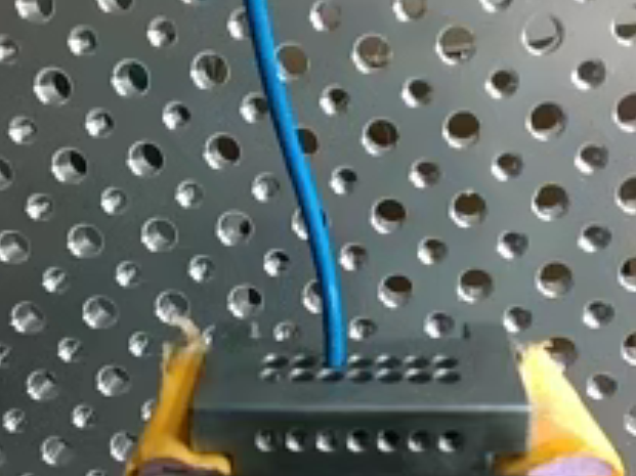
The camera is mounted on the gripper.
Operator: Give the depth of pixel <318, 66> relative to the camera. Measure in cm. Round it. Format: JSON
Robot: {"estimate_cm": 22}
Operator: Give the depth of the black rectangular connector block located at <361, 419> relative to the camera. Measure in cm. Round it. Format: JSON
Robot: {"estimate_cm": 11}
Operator: Give the depth of pixel <256, 471> relative to the camera. Measure in cm. Round it. Format: JSON
Robot: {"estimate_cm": 11}
Operator: Give the depth of pixel <53, 299> relative to the camera. Measure in cm. Round it. Format: JSON
Robot: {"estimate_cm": 25}
Operator: Give the depth of pixel <299, 53> relative to the camera. Measure in cm. Round it. Format: JSON
Robot: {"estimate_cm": 23}
Operator: Give the depth of pixel <468, 112> relative to the camera. Measure in cm. Round it. Format: JSON
Robot: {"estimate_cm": 22}
Operator: How far off is pixel <62, 345> from whoever took this picture, in cm? Round it. Format: JSON
Robot: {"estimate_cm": 25}
